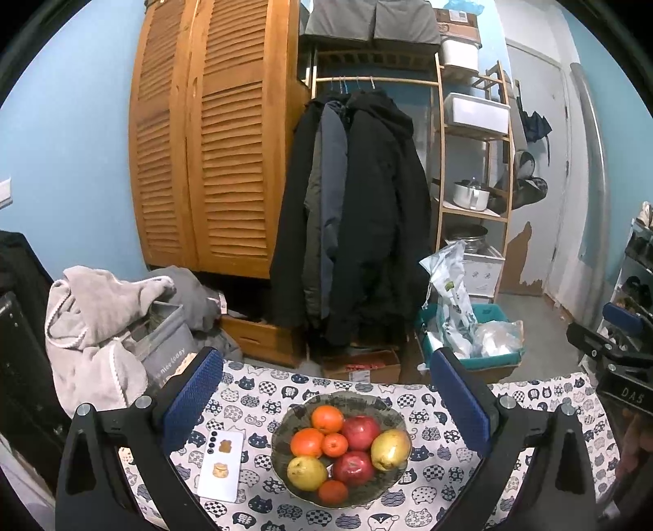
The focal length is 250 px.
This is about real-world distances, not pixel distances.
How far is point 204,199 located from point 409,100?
0.965 m

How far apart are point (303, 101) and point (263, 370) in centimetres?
84.7

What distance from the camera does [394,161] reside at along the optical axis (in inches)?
25.02

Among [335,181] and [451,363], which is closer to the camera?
[451,363]

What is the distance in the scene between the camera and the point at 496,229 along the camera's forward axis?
3.333 feet

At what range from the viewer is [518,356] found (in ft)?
1.895

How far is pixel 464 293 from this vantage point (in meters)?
0.756

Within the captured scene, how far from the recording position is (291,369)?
1.033m

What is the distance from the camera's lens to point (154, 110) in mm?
658

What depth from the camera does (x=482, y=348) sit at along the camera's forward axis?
2.076 feet

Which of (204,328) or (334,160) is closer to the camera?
(334,160)

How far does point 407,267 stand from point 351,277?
0.178 metres

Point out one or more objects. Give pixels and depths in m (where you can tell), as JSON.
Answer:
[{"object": "dark glass bowl", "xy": [286, 425]}, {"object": "cat-print tablecloth", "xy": [261, 404], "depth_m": 0.478}, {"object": "white phone", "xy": [220, 464], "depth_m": 0.334}, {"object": "wooden wardrobe", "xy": [212, 163], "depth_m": 0.724}]

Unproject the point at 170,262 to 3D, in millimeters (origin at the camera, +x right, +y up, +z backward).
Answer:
(-673, 57, -945)

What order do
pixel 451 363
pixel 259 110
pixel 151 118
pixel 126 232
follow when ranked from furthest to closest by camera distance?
pixel 126 232 → pixel 151 118 → pixel 259 110 → pixel 451 363

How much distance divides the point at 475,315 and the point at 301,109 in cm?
96.4

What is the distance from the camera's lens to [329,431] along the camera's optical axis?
0.395 metres

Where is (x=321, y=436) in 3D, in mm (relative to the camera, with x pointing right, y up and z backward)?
(-6, -283, -374)
